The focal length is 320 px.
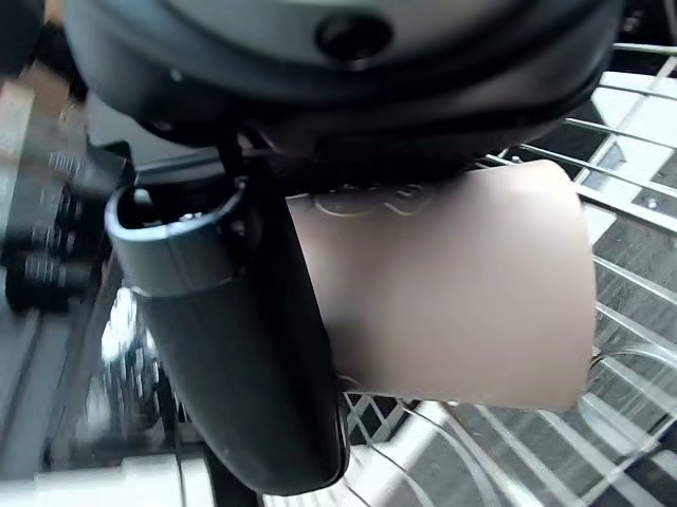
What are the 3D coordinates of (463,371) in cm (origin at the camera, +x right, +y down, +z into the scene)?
(3.4, 2.9, 8.7)

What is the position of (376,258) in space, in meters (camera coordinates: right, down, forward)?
(0.010, -0.002, 0.085)

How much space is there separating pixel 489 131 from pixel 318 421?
75 millimetres

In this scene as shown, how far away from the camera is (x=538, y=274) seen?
0.081 metres

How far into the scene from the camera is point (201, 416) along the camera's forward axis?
74 mm

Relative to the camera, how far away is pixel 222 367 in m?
0.067

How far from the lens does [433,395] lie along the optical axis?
9.2 cm

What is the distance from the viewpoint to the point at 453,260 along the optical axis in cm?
8.3

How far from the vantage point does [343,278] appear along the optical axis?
86mm

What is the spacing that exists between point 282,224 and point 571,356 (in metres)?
0.081

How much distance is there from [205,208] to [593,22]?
68 millimetres

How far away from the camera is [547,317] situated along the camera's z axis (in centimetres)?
8.2

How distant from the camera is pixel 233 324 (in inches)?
2.47

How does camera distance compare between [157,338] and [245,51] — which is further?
[157,338]

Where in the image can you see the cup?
(464,286)

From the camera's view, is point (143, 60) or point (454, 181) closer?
point (143, 60)

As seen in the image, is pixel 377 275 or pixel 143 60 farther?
pixel 377 275

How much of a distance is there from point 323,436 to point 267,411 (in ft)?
0.060
